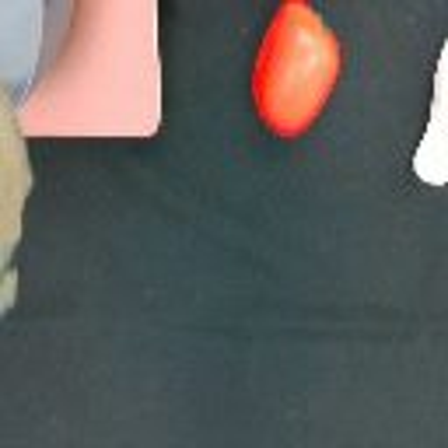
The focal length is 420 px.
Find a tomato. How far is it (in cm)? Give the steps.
Pixel: (295, 68)
Edge pixels: (261, 55), (335, 85)
Size in pixels = √((335 - 261)² + (85 - 55)²) = 80 px
Physical size ≈ 5.2 cm
Depth = focal length × physical size / size in pixels = 420 × 5.2 / 80 = 27.3 cm
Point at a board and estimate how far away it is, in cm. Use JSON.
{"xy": [103, 78], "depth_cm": 27.9}
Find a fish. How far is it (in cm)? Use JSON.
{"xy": [435, 145], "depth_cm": 32.3}
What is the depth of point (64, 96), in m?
0.280
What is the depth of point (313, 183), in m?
0.340
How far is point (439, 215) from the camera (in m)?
0.351
